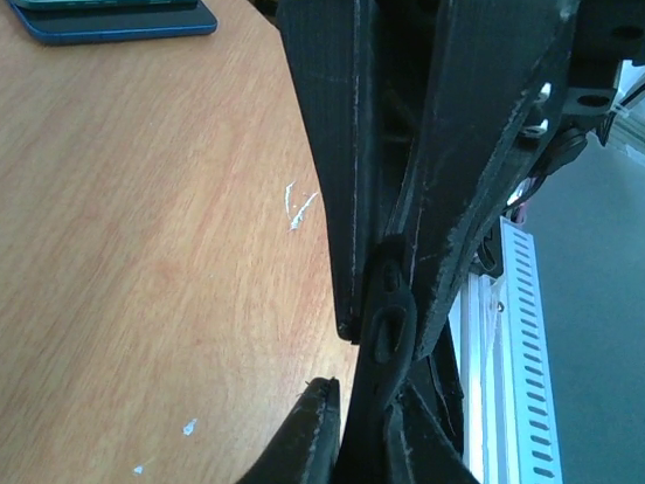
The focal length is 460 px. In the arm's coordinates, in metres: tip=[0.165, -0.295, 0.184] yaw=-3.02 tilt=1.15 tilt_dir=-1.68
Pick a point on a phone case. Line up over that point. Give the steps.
Phone case: pixel (385, 338)
Going straight down, the gripper lands at: (360, 402)
Offset right in the picture ≈ -0.001 m
Offset up in the picture ≈ 0.009 m
Picture right, in the arm's axes = (cos(yaw), sin(yaw)) = (cos(-3.02), sin(-3.02)) = (-0.993, -0.121)
Picture up, in the arm's axes = (-sin(yaw), cos(yaw)) = (0.121, -0.993)
Move = offset right * picture right + offset up * picture up = -0.001 * (-0.993, -0.121) + 0.009 * (0.121, -0.993) = (0.002, -0.009) m
Goal = tip + move = (0.165, -0.295) + (0.002, -0.009) = (0.167, -0.304) m
Length of the move = sqrt(0.002^2 + (-0.009)^2) = 0.009 m
Already lined up (within 0.02 m)? 0.009 < 0.02, so yes
